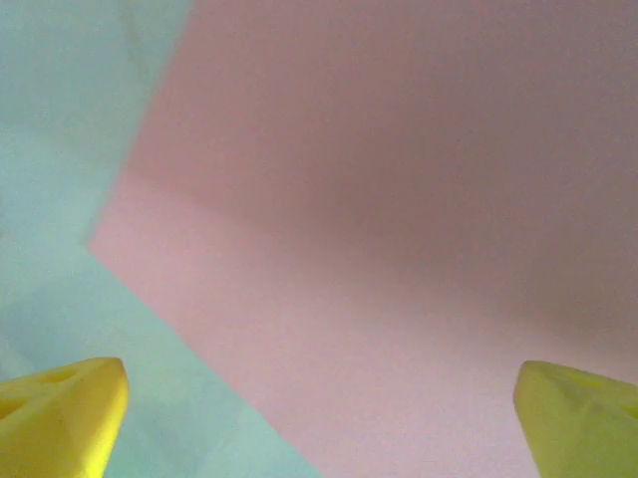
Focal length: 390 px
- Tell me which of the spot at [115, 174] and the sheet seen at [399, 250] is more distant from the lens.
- That's the spot at [115, 174].
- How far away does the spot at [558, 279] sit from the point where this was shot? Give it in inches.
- The camera is 3.8 inches from the spot at [558, 279].
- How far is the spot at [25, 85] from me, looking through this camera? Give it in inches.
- About 5.6 inches from the camera.
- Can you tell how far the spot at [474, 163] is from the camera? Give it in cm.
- Close to 9.2 centimetres.
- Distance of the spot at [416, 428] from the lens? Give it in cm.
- That's 14.0 centimetres.
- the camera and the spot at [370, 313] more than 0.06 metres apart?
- Yep
